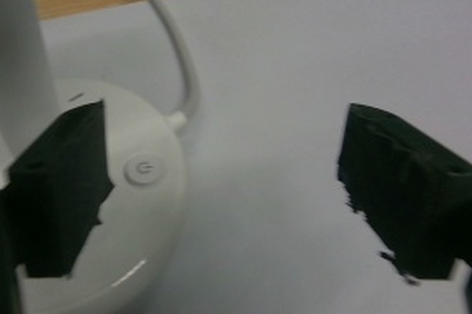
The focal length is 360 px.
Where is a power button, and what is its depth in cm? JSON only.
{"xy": [145, 165], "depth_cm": 15.6}
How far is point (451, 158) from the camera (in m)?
0.071
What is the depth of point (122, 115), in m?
0.174
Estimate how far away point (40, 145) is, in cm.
7.8
